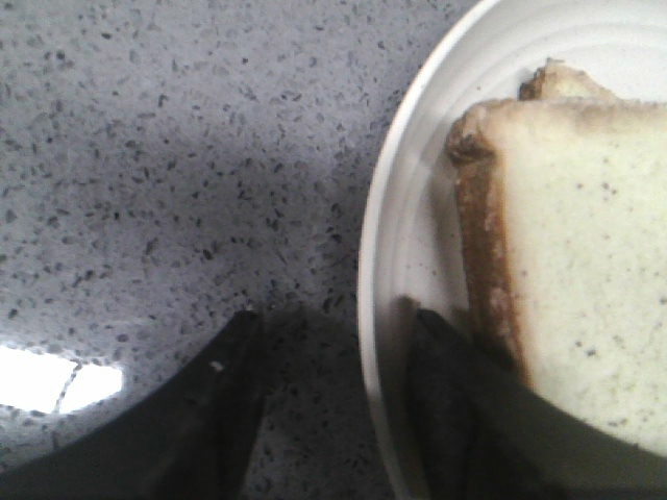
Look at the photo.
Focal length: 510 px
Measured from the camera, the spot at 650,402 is 4 in away.
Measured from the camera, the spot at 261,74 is 5 in away.
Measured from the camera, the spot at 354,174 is 5 in away.
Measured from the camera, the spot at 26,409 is 4 in away.
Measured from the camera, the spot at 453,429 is 3 in away.
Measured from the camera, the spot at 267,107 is 5 in away.
